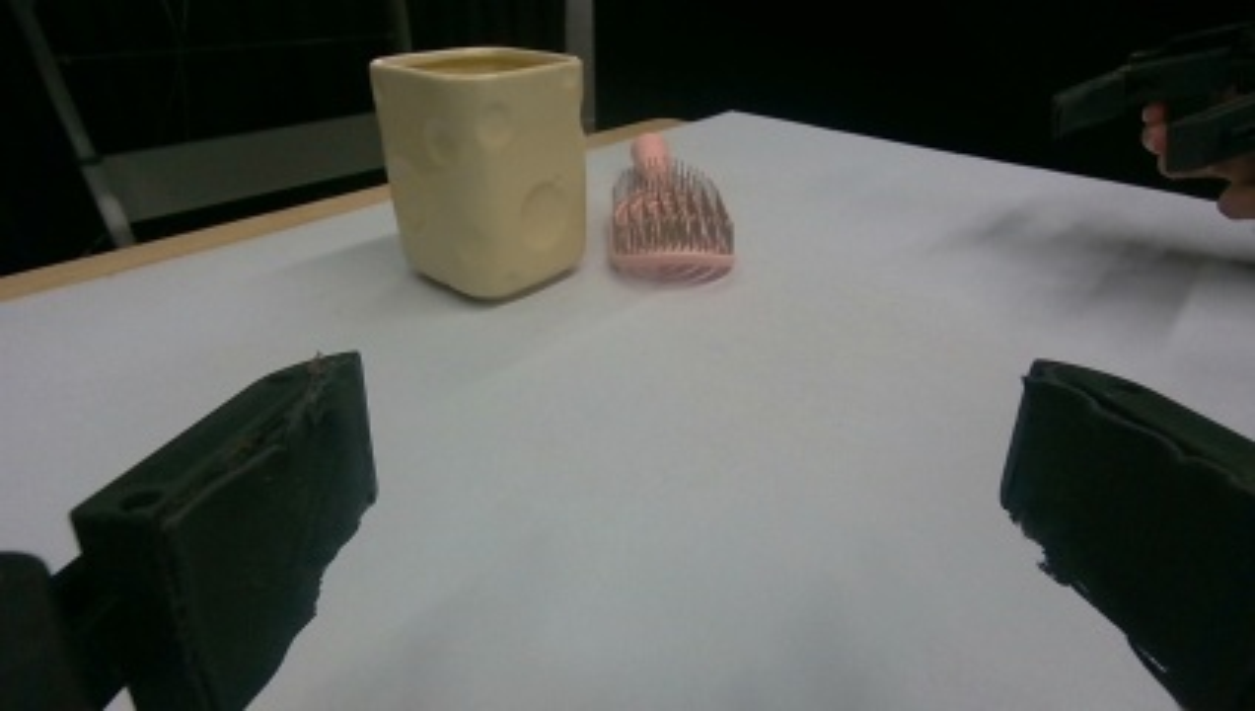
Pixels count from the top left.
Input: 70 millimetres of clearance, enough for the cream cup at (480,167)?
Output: no
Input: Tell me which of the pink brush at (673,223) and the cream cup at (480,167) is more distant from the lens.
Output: pink brush
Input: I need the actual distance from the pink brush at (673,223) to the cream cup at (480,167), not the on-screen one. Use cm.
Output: 11.4
